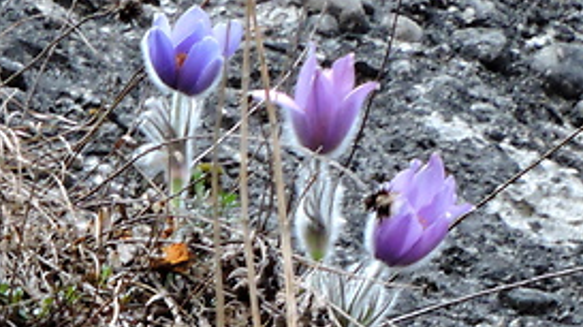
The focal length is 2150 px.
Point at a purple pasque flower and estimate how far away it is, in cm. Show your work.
Pixel: (413, 214)
Endpoints: (381, 259), (445, 169)
Apparent size = √((445 − 381)² + (259 − 169)²) = 110 px
True size ≈ 4.4 cm
Distance from the camera = focal length × true size ÷ apparent size = 2150 × 4.4 ÷ 110 = 86.0 cm
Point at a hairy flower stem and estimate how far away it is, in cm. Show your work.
Pixel: (180, 150)
Endpoints: (176, 216), (184, 95)
Apparent size = √((184 − 176)² + (216 − 95)²) = 121 px
True size ≈ 5.2 cm
Distance from the camera = focal length × true size ÷ apparent size = 2150 × 5.2 ÷ 121 = 92.4 cm
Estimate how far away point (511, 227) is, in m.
1.070
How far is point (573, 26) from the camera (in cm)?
120.3
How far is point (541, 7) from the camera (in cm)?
120.9
